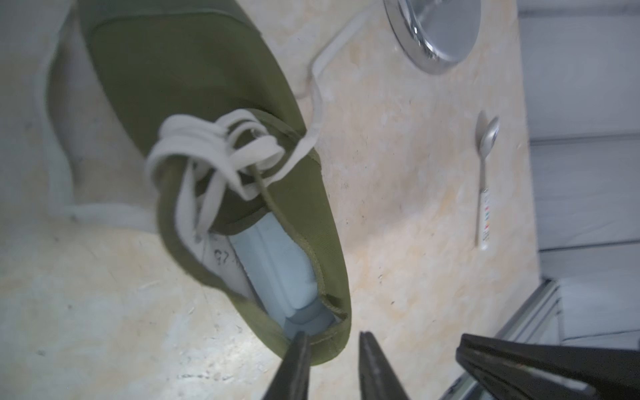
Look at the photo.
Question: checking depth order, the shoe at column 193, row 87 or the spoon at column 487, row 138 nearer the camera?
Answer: The shoe.

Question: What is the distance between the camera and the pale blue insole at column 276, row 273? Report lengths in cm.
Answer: 16.4 centimetres.

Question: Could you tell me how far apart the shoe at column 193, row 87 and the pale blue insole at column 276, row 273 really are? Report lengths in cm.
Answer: 12.1 centimetres.

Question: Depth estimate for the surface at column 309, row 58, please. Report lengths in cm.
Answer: 19.8 centimetres.

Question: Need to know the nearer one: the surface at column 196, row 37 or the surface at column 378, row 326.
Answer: The surface at column 196, row 37.

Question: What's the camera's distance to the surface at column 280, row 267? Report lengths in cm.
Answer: 16.4 centimetres.

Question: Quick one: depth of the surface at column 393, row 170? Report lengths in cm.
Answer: 25.2 centimetres.

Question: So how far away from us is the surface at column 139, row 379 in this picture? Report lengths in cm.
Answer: 14.9 centimetres.

